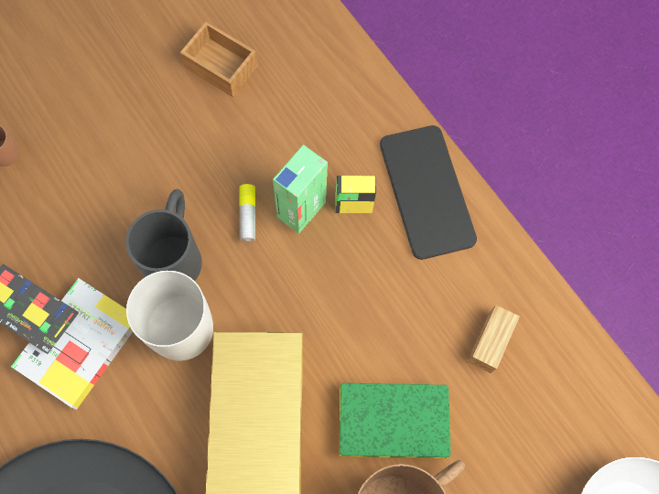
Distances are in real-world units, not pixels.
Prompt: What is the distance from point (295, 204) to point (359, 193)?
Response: 77 mm.

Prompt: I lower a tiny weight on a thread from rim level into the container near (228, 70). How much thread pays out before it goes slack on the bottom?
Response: 29 mm.

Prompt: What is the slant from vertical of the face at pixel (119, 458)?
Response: 64°.

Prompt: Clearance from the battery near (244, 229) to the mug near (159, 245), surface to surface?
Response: 46 mm.

